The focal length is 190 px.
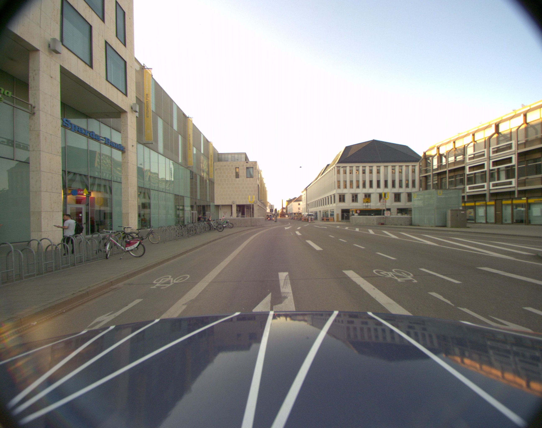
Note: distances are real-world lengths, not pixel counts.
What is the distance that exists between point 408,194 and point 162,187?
4878 cm

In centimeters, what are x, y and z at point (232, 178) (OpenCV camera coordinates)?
(-899, -865, 4361)

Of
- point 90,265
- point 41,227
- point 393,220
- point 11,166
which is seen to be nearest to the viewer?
point 90,265

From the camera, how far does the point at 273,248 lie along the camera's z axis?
30.1 ft

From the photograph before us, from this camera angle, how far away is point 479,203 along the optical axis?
994 inches

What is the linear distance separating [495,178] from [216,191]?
148 ft

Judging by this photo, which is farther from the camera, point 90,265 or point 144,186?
point 144,186

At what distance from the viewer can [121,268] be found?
19.9 feet

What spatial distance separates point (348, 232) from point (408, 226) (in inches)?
489

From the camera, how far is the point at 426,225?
71.1ft

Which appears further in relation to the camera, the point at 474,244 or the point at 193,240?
the point at 193,240

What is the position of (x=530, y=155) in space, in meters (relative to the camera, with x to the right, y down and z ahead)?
(27.40, -6.40, 20.20)

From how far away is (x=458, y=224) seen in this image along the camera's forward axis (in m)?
19.2

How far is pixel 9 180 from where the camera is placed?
9.91m

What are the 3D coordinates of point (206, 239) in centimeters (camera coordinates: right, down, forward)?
(-442, 159, 1287)

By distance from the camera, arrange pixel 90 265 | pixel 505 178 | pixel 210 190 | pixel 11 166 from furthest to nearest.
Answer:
pixel 210 190 > pixel 505 178 > pixel 11 166 > pixel 90 265

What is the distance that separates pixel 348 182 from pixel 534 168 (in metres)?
25.0

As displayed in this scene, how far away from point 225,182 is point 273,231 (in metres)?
29.3

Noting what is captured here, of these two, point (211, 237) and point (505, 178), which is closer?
point (211, 237)

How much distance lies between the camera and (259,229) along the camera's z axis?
22.1 metres

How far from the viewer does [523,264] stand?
5357 mm

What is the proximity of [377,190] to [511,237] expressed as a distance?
33.2 m

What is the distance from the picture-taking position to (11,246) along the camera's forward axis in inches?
391
